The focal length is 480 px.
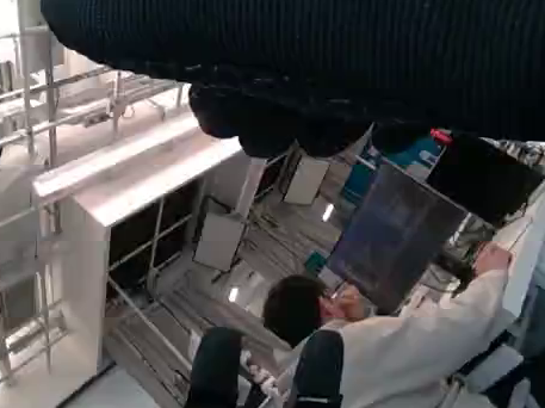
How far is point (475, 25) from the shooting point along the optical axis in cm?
5.5

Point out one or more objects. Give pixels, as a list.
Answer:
- person (388, 382)

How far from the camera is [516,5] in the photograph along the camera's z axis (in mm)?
53

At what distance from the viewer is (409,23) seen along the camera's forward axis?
0.058 meters

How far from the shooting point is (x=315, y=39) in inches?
2.47

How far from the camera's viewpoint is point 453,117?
0.202 ft

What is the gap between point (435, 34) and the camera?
5.7cm
